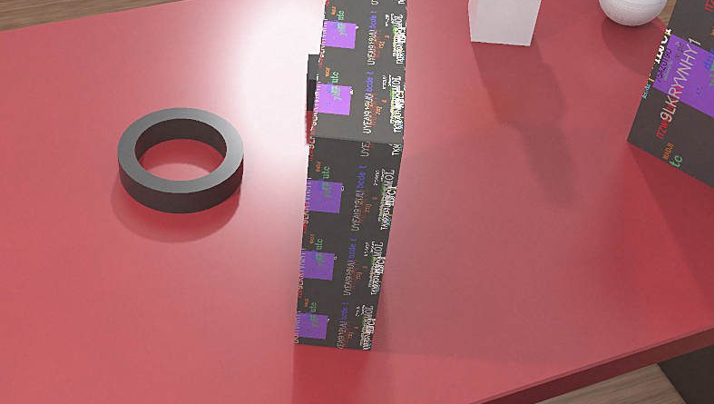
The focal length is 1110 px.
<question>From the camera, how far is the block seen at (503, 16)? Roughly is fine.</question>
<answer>108cm</answer>
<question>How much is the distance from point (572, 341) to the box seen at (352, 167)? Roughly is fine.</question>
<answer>26cm</answer>
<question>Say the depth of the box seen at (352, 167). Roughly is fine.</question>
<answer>69cm</answer>
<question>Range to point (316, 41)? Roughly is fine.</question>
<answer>108cm</answer>
